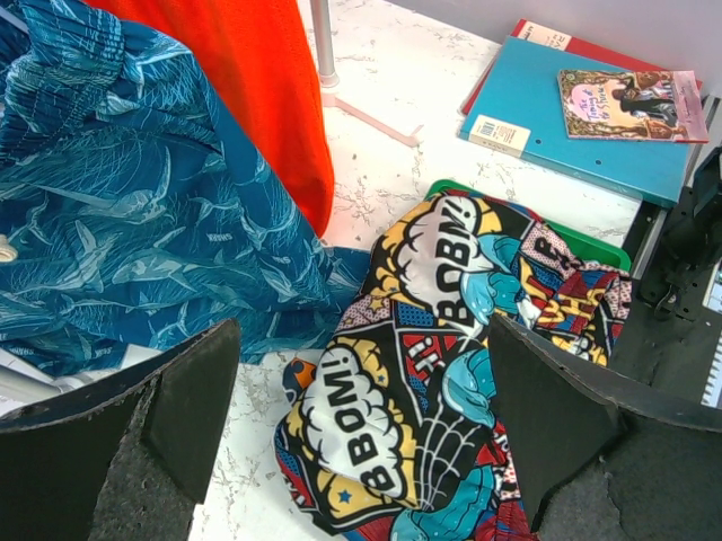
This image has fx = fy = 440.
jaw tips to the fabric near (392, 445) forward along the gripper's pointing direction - 4 centimeters
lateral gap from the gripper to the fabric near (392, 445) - right by 2 centimeters
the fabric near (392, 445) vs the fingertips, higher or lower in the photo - lower
